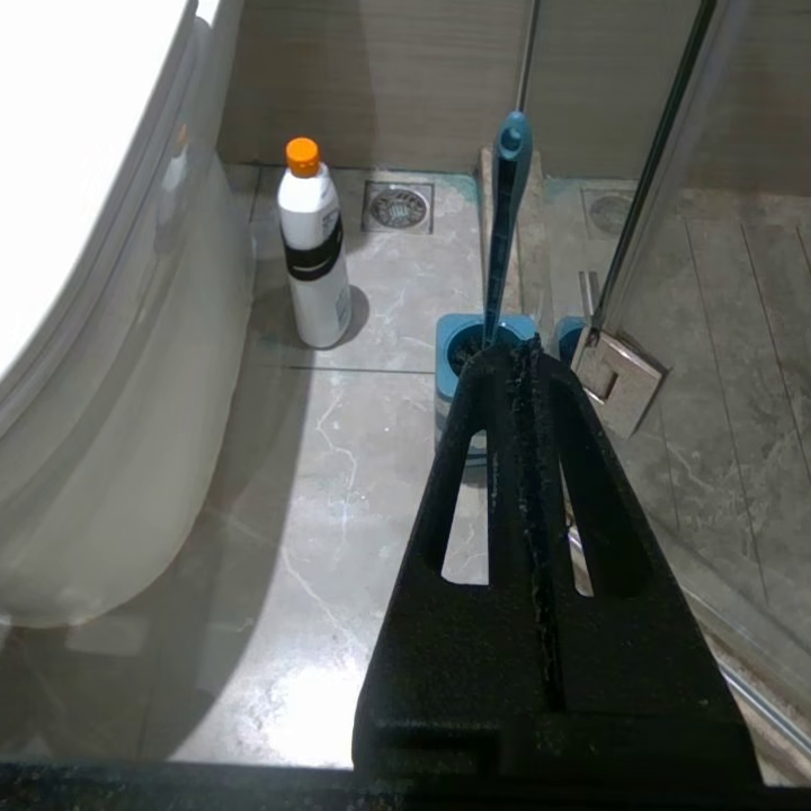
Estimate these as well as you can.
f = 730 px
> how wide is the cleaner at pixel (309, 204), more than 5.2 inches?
no
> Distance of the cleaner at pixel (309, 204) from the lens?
664 millimeters
